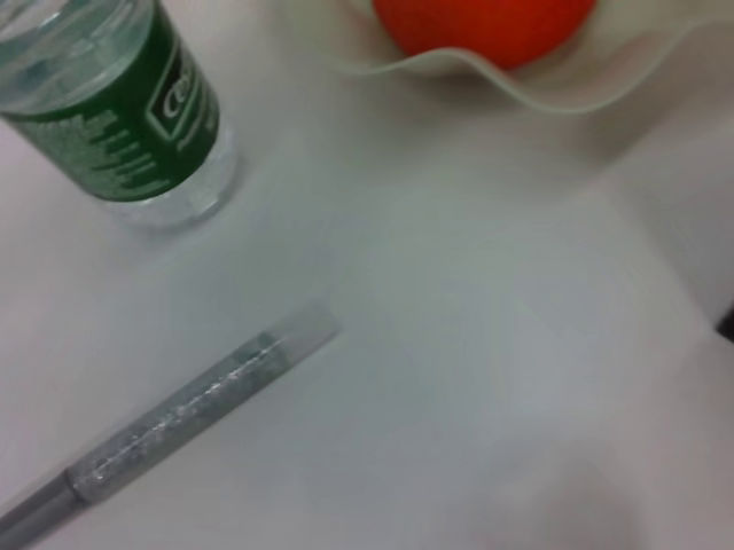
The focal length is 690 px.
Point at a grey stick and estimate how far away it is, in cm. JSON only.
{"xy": [196, 418], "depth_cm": 22.7}
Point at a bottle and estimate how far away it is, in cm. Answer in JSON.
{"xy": [115, 103], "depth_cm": 19.2}
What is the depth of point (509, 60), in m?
0.239
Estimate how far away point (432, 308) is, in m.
0.236
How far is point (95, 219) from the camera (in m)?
0.267
